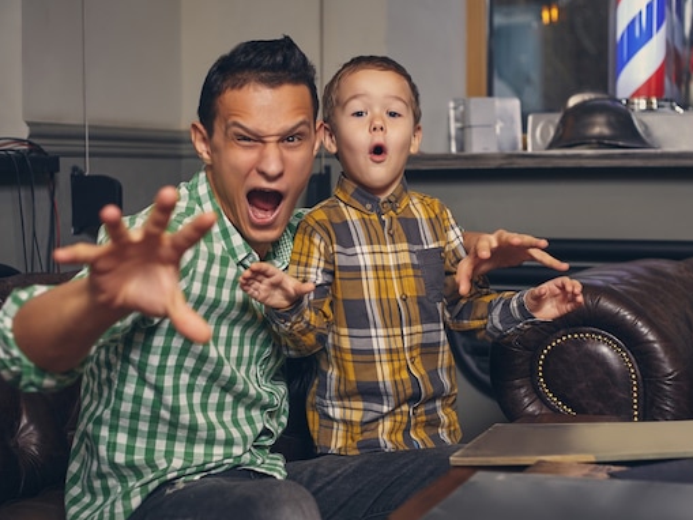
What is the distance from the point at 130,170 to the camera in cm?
363

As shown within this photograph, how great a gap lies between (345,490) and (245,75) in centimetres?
61

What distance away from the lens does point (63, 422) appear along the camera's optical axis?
215 centimetres

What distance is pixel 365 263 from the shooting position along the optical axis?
6.52ft

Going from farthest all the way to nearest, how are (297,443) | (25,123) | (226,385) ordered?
(25,123) > (297,443) > (226,385)

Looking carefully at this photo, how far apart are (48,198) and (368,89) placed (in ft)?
4.79

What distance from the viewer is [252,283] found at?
1.64m

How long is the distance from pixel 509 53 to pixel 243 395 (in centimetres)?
237

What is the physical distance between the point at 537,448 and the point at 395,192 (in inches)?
24.0

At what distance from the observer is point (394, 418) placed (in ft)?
6.40

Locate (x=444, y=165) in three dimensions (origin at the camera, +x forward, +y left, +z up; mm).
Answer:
(3403, -270, 260)

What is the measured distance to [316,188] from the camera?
3.67 metres

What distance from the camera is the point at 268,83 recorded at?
5.80 feet

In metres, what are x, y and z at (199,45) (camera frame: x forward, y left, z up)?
(3.91, 0.46, 0.67)

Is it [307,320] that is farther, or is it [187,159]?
[187,159]

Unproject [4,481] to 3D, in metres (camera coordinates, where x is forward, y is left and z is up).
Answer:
(1.99, 0.55, -0.35)

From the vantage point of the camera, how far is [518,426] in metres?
1.77

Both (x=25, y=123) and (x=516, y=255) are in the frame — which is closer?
(x=516, y=255)

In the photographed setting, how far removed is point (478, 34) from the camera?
3.76 metres

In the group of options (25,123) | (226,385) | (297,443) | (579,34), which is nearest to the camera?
(226,385)

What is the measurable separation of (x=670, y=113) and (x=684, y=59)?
29 cm

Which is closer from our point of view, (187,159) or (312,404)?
(312,404)

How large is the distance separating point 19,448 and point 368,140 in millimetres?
770
